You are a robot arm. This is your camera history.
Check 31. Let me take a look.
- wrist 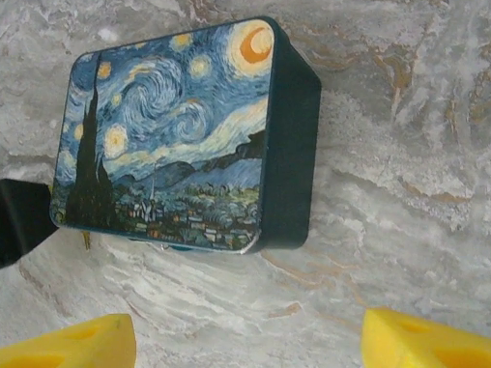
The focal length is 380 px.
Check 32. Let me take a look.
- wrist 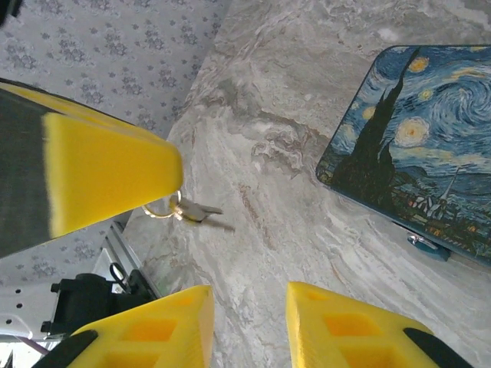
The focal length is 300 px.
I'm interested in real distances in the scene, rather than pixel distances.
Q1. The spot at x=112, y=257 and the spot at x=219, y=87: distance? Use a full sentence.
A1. The distance separating the spot at x=112, y=257 and the spot at x=219, y=87 is roughly 44.5 cm.

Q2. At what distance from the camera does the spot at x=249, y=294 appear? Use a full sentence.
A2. Seen from the camera, the spot at x=249, y=294 lies at a depth of 36.0 cm.

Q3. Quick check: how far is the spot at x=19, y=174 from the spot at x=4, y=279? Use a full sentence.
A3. The spot at x=19, y=174 and the spot at x=4, y=279 sit about 74.4 cm from each other.

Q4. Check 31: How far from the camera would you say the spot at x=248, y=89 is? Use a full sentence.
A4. The spot at x=248, y=89 is at a depth of 20.2 cm.

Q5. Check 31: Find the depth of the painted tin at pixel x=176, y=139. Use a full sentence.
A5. The estimated depth of the painted tin at pixel x=176, y=139 from the camera is 22.2 cm.

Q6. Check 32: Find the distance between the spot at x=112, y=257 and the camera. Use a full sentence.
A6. Along the camera's viewing axis, the spot at x=112, y=257 is 67.3 cm out.

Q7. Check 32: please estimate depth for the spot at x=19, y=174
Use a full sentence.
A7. The range from the camera to the spot at x=19, y=174 is 8.2 cm.

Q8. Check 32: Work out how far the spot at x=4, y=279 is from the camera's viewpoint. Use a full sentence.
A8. Seen from the camera, the spot at x=4, y=279 lies at a depth of 63.4 cm.

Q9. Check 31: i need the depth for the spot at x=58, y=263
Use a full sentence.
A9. Looking through the camera, the spot at x=58, y=263 is about 37.5 cm away.

